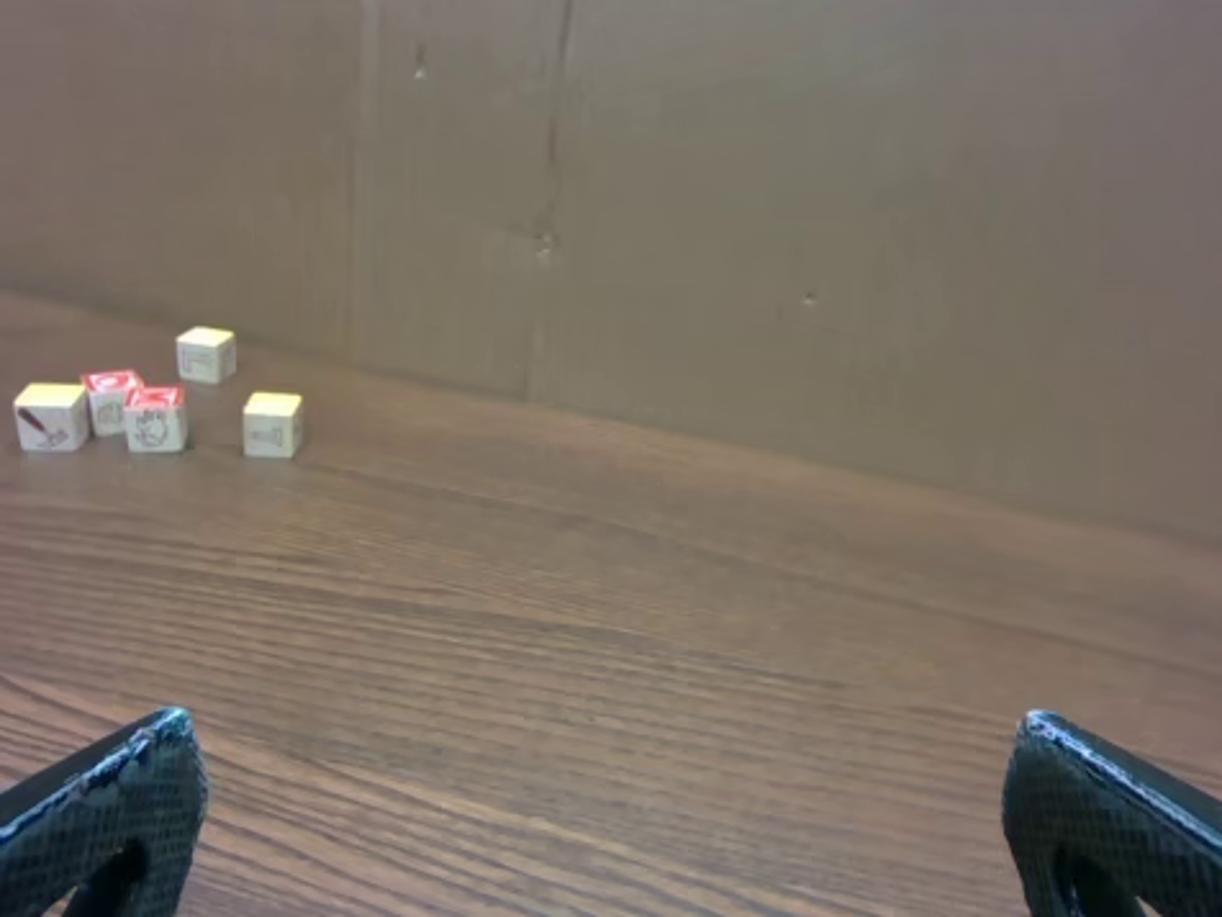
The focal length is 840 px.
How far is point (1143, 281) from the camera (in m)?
0.523
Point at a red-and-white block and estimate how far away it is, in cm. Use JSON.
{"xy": [157, 417], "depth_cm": 49.3}
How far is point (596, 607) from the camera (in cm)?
42.7
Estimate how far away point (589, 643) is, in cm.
40.0
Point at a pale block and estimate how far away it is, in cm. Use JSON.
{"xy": [204, 342], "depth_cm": 58.7}
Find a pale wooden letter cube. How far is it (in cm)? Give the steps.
Location: (50, 407)
Edges: (52, 384), (52, 450)
Size in pixels = 450 - 384 = 66 px
Real size ~ 4.0 cm
Depth = focal length * real size / size in pixels = 840 * 4.0 / 66 = 50.9 cm
